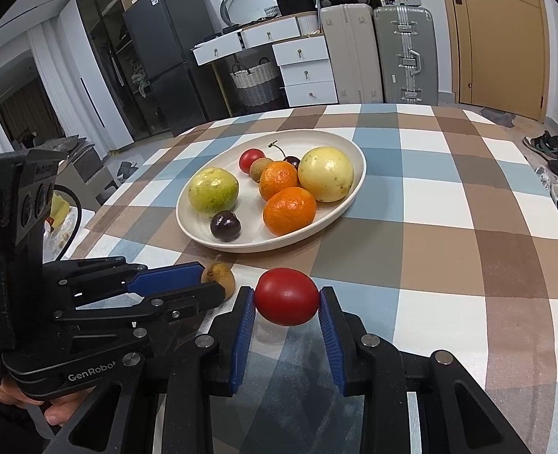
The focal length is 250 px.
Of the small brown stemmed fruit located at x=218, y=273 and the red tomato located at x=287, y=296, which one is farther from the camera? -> The small brown stemmed fruit
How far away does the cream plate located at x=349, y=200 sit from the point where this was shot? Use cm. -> About 16.1 centimetres
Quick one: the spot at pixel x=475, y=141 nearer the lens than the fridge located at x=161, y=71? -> Yes
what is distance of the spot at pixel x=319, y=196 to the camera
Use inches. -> About 7.2 inches
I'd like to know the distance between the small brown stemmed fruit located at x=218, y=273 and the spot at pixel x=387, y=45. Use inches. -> About 66.0 inches
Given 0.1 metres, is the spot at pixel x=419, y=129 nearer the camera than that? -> No
